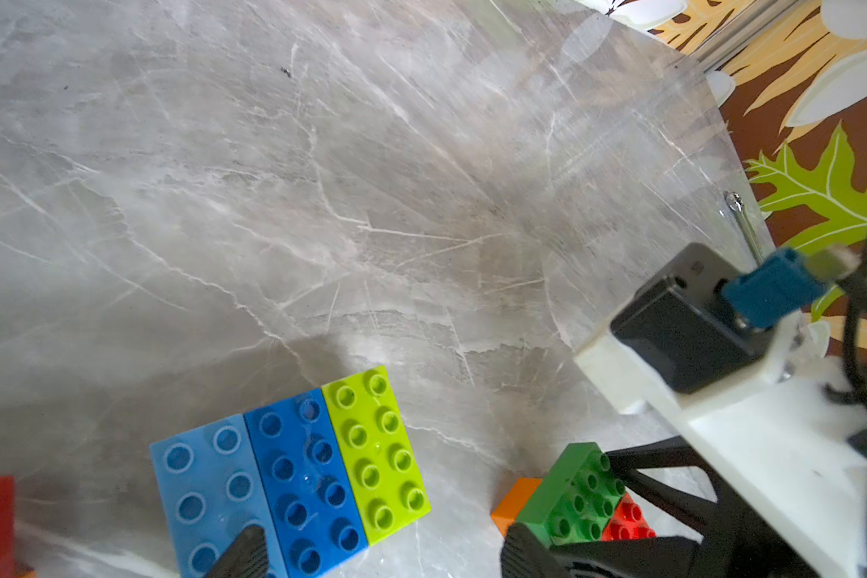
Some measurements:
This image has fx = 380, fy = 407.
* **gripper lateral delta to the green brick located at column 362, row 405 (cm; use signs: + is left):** 1.0
